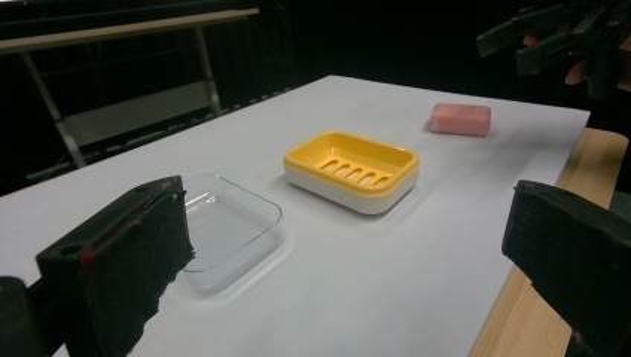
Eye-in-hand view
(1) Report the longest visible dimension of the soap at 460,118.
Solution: 3 inches
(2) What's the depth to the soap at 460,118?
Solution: 17 inches
